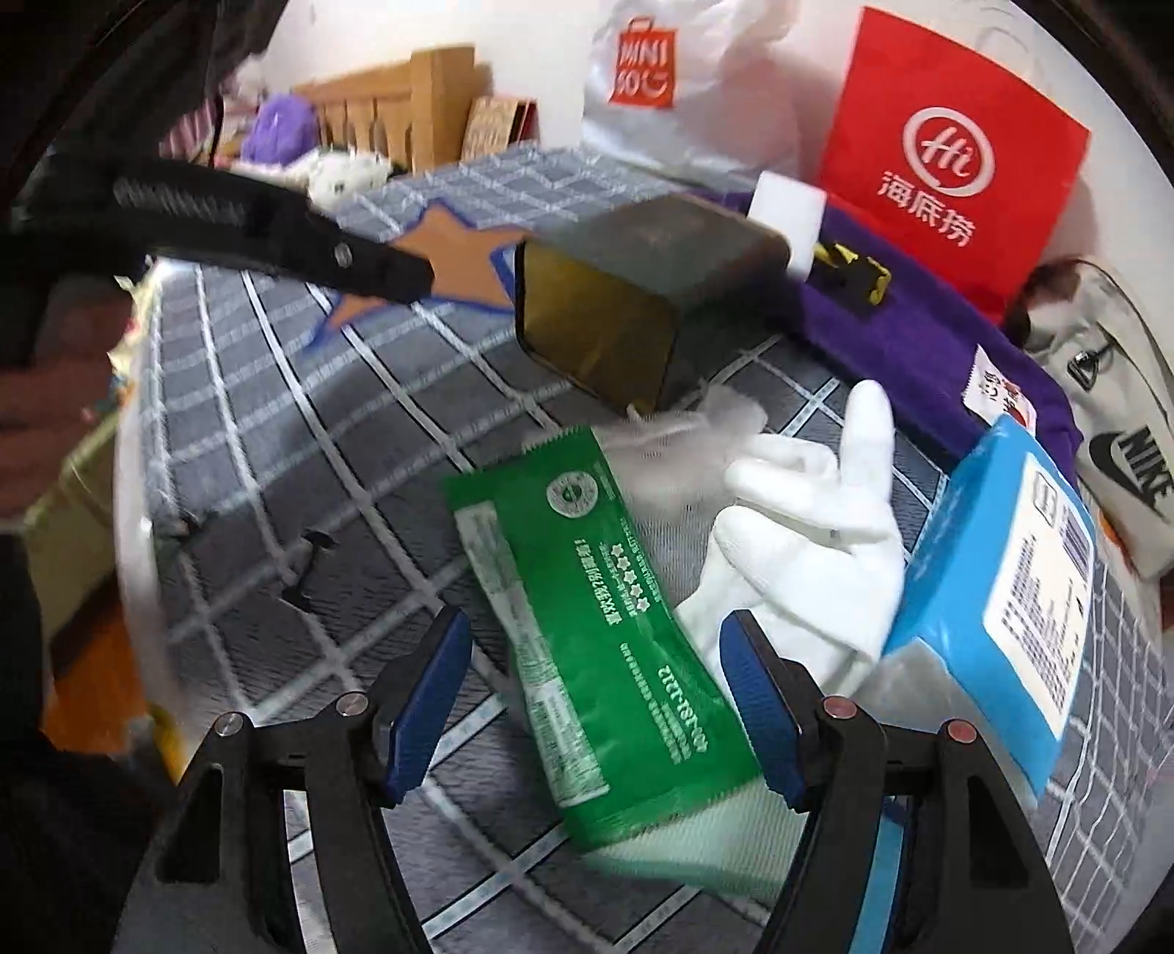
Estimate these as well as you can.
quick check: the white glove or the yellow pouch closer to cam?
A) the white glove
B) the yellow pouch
A)
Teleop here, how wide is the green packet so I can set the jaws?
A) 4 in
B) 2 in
B)
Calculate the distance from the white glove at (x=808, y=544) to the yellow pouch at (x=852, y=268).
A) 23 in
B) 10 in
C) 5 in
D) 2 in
B)
